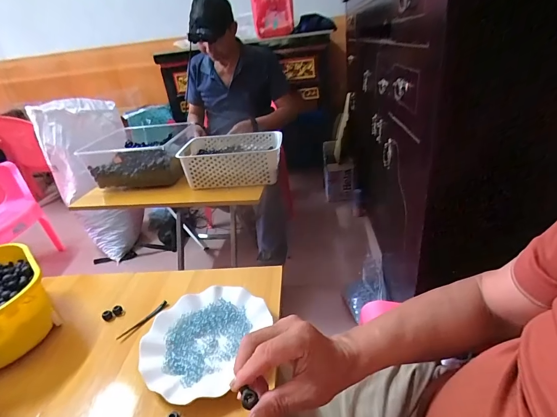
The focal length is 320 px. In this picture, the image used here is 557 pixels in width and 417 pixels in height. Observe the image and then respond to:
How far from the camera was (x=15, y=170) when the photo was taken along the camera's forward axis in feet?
5.24

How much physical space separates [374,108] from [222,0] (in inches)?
30.40

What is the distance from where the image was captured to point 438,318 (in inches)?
15.08

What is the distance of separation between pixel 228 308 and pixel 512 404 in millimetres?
366

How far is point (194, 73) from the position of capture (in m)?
1.53

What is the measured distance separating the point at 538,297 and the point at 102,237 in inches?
67.90

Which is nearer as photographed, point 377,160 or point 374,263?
point 374,263

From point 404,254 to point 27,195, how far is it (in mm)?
1823

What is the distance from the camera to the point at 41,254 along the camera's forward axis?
1728 mm

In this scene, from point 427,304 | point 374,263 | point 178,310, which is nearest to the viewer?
point 427,304

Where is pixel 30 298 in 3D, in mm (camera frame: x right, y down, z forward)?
(-365, 133, 468)

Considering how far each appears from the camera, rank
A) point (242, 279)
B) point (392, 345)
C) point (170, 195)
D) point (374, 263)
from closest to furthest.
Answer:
point (392, 345) → point (242, 279) → point (170, 195) → point (374, 263)

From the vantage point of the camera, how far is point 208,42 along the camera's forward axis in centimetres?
121.4

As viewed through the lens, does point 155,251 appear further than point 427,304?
Yes

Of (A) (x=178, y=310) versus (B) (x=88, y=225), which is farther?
(B) (x=88, y=225)

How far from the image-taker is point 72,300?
1.983 feet

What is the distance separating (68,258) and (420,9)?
1.93 meters

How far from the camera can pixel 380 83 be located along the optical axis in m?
1.07

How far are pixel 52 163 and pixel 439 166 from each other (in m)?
1.63

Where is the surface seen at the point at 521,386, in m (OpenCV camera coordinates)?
(0.192, 0.141, 0.251)

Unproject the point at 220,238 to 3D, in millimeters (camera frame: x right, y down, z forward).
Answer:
(-288, 148, 1579)

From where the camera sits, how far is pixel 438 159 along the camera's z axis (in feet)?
2.04

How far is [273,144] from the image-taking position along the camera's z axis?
110.9 centimetres
